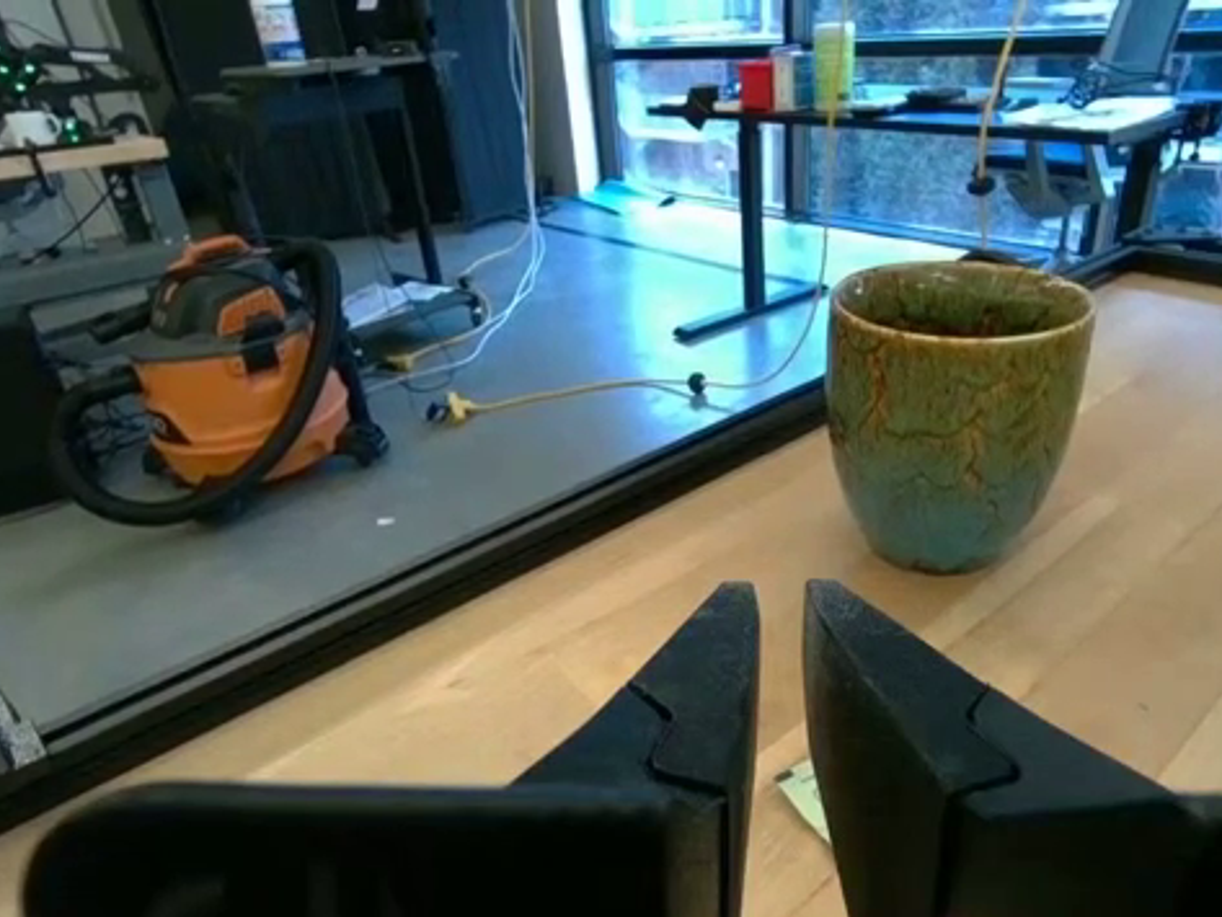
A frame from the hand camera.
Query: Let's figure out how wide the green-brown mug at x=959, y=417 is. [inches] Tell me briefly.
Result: The green-brown mug at x=959, y=417: about 3.7 in.
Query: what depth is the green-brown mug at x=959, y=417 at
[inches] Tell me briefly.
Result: Roughly 11.9 in from the viewpoint.
